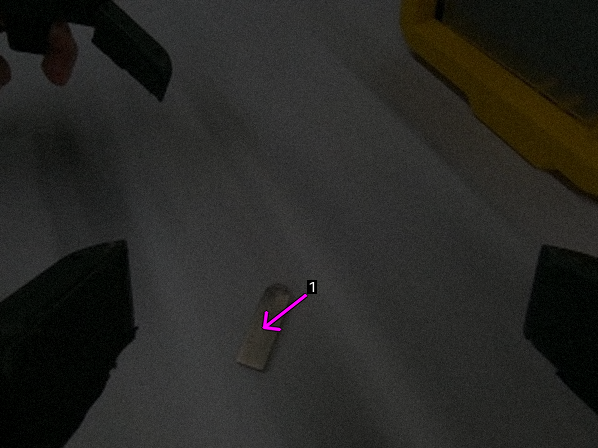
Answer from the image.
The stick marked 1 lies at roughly 17.8 centimetres from the camera.
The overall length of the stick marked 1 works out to 3.8 centimetres.
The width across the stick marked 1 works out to 1.5 centimetres.
